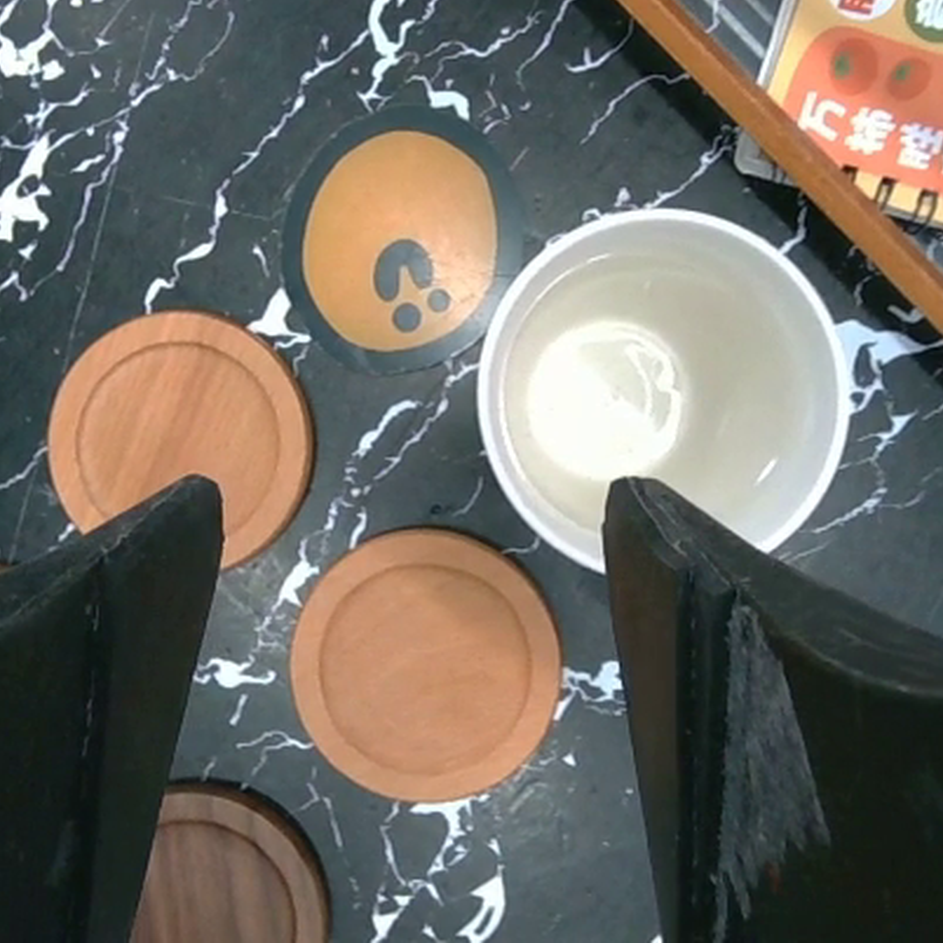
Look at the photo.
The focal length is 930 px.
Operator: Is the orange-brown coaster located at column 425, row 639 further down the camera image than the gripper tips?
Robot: yes
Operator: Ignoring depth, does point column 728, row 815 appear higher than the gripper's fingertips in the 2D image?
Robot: no
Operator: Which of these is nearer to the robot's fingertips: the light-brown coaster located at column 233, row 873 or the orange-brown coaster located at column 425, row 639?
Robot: the orange-brown coaster
